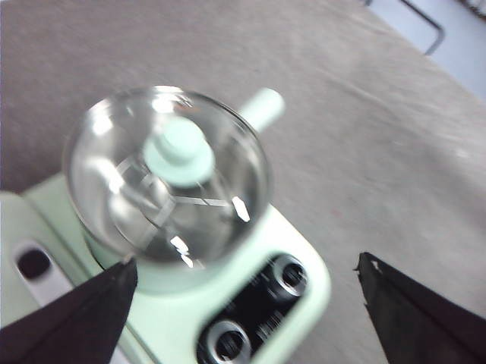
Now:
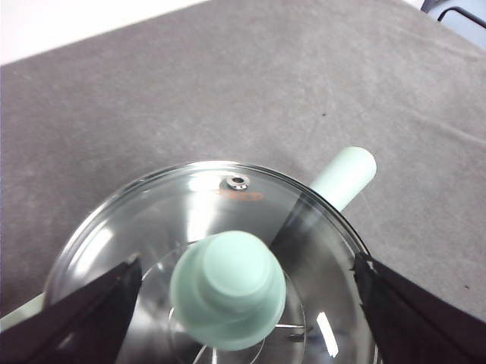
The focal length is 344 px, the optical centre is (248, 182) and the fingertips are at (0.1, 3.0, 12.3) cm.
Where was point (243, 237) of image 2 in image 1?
[188, 125]
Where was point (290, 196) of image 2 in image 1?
[219, 114]
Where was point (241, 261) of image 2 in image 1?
[185, 136]
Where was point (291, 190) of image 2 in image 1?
[220, 111]
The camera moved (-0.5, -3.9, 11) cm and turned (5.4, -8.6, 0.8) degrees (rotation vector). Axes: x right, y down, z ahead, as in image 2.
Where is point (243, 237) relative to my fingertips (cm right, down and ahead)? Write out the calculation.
Same point in image 1: (188, 125)
Lens distortion: small
Corrected for the turn = (188, 125) rotated by (-5.4, 8.6, -0.8) degrees = (240, 159)
Parallax in y = 159 − 237 = -78 px
Pixels from centre = 159 − 182 = -23 px
Depth = (focal length × move down − pixels from centre × move ahead) / parallax = (344 × (-3.9) − (-23) × 11) / (-78) = (-1341.6 − (-253)) / (-78) = -1088.6 / (-78) = 14.0 cm
Right of the camera = (x − centre x) × depth / focal length = (243 − 248) × 14.0 / 344 = -0.2 cm
Down from the camera = (y − centre y) × depth / focal length = (237 − 182) × 14.0 / 344 = 2.2 cm
Offset = (right, down, depth) − fingertips = (-0.2, 2.2, 14.0) − (0.1, 3.0, 12.3) = (-0.3, -0.8, 1.7) cm
Between the fingers? no
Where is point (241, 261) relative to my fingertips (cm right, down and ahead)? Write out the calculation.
Same point in image 1: (185, 136)
Lens distortion: small
Corrected for the turn = (185, 136) rotated by (-5.4, 8.6, -0.8) degrees = (237, 170)
Parallax in y = 170 − 261 = -91 px
Pixels from centre = 170 − 182 = -12 px
Depth = (focal length × move down − pixels from centre × move ahead) / parallax = (344 × (-3.9) − (-12) × 11) / (-91) = (-1341.6 − (-132)) / (-91) = -1209.6 / (-91) = 13.3 cm
Right of the camera = (x − centre x) × depth / focal length = (241 − 248) × 13.3 / 344 = -0.3 cm
Down from the camera = (y − centre y) × depth / focal length = (261 − 182) × 13.3 / 344 = 3.1 cm
Offset = (right, down, depth) − fingertips = (-0.3, 3.1, 13.3) − (0.1, 3.0, 12.3) = (-0.4, 0.1, 1.0) cm
Between the fingers? maybe
